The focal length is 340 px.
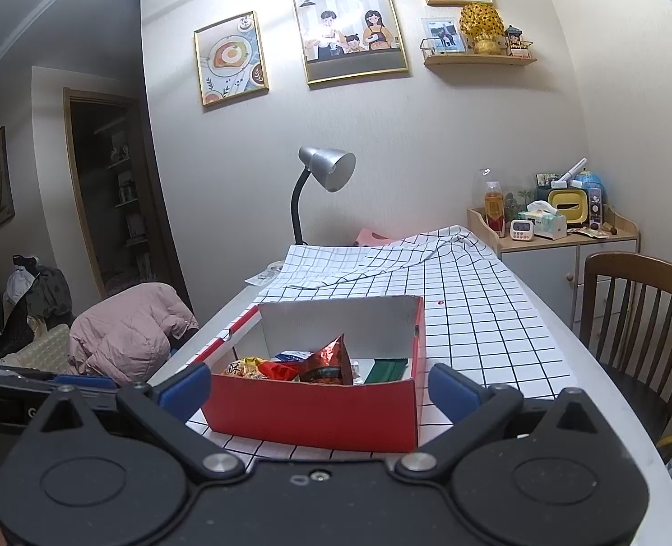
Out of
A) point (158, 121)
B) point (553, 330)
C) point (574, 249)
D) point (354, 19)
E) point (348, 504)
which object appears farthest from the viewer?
point (158, 121)

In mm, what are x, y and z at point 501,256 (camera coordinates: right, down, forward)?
(483, -52, 897)

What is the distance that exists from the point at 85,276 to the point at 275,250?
1497 mm

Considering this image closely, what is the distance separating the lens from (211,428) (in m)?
0.401

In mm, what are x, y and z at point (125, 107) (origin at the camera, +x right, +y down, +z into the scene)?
(-1853, -1512, 2299)

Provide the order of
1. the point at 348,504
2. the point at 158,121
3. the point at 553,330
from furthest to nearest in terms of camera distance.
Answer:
1. the point at 158,121
2. the point at 553,330
3. the point at 348,504

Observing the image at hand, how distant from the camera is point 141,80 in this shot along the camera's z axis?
91.11 inches

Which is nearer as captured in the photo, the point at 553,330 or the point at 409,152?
the point at 553,330

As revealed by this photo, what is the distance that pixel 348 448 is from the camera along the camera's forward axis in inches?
13.54

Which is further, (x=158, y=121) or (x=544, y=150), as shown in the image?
(x=158, y=121)

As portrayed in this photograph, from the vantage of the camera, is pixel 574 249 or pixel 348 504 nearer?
pixel 348 504

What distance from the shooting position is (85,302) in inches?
69.36

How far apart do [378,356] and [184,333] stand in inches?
37.17

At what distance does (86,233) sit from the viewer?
1821mm

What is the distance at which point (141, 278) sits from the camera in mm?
3132

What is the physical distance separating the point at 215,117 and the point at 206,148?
0.134m

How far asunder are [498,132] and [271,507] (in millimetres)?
1342

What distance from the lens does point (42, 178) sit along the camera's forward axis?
141.8cm

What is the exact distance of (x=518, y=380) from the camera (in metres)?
0.401

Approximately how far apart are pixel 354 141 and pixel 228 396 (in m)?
1.053

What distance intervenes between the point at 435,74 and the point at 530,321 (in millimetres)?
978

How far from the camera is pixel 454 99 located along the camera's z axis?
1078 mm

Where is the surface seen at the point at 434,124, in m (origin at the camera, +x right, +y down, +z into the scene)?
(0.365, -0.547, 1.119)
